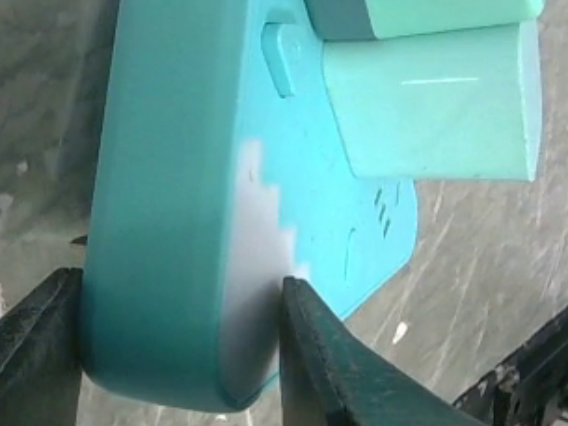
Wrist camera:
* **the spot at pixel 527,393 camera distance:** 44 cm
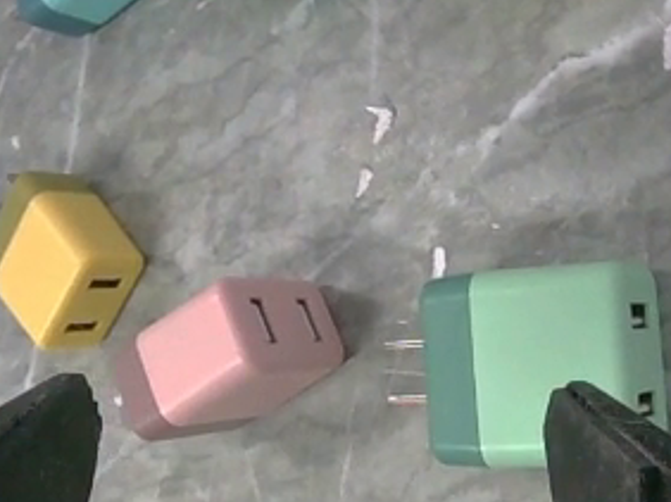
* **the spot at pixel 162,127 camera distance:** 30 cm
